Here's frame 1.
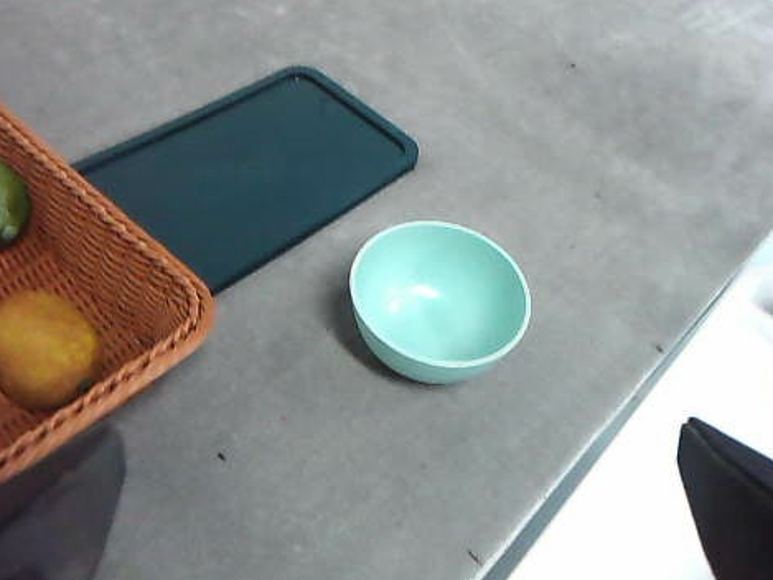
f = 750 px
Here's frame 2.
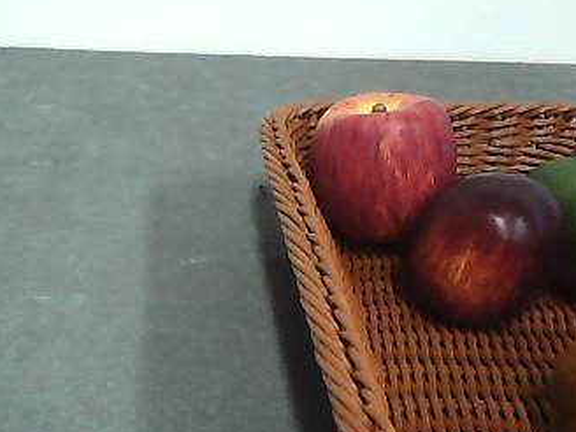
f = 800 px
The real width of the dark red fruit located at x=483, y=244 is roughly 2.2 in.
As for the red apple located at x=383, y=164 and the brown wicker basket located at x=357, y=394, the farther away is the red apple.
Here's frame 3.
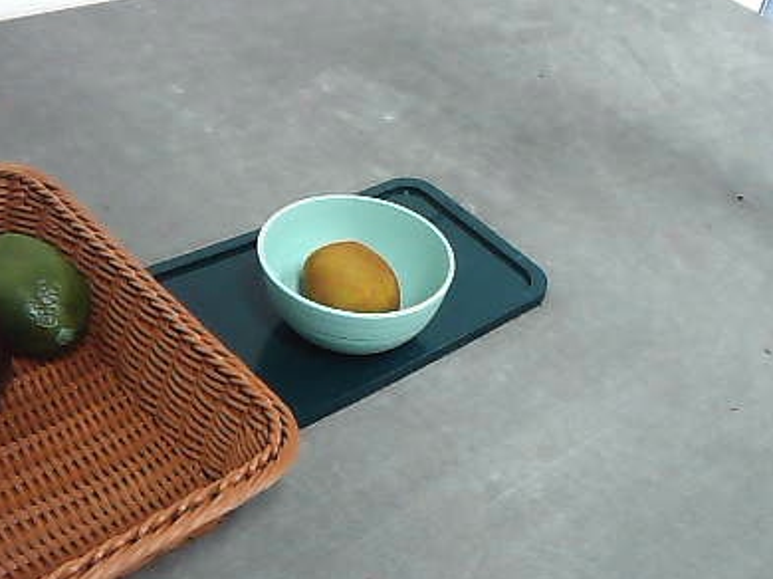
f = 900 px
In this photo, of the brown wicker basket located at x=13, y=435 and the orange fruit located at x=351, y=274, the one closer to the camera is the brown wicker basket.
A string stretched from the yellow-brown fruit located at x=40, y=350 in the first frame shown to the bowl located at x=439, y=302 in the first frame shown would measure 10.0 in.
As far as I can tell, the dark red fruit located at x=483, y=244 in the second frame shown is 12.3 in from the camera.
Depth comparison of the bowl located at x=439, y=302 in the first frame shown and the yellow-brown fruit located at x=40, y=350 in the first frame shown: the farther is the bowl.
